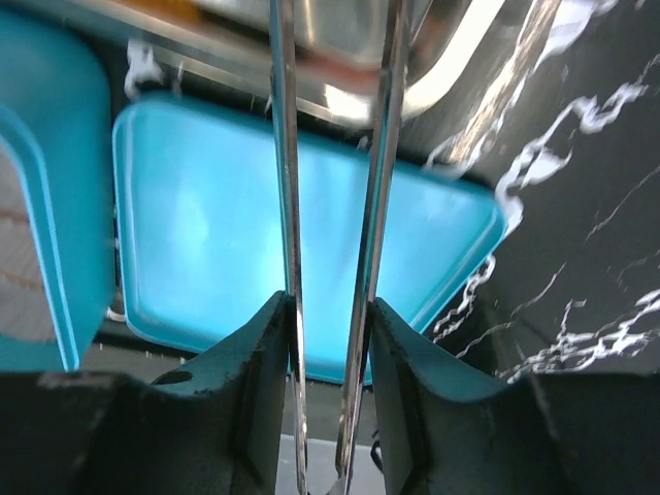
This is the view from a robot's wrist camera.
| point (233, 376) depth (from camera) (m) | 0.075 |
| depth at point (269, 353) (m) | 0.093 |
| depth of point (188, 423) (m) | 0.048 |
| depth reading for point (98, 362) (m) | 0.326 |
